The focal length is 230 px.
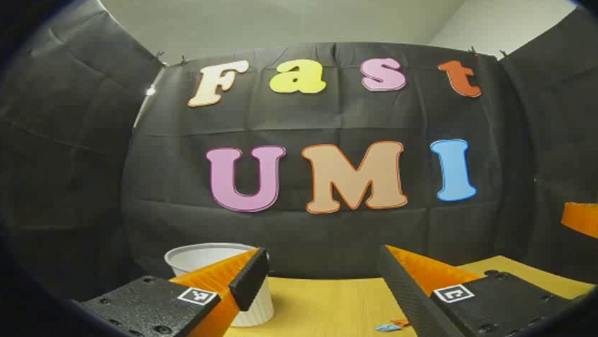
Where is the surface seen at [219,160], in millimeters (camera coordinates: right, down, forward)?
(-237, -26, 648)

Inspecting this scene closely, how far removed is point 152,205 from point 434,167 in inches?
35.83

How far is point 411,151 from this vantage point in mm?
570

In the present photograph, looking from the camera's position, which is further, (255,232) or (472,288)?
(255,232)

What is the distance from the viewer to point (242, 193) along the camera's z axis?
24.95 inches

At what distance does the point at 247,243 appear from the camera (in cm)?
61.3

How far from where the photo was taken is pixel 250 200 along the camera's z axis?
625mm

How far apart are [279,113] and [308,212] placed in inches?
13.11

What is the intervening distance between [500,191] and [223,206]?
2.837 ft

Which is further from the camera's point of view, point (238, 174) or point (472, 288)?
point (238, 174)

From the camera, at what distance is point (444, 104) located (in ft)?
1.909

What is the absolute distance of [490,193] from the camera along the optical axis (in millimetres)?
520

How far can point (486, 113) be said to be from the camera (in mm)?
539

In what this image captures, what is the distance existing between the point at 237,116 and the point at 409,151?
1.696 ft

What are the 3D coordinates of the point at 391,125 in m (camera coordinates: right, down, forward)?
(0.256, -0.137, 0.588)

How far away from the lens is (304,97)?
64.9 cm

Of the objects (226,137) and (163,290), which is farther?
(226,137)
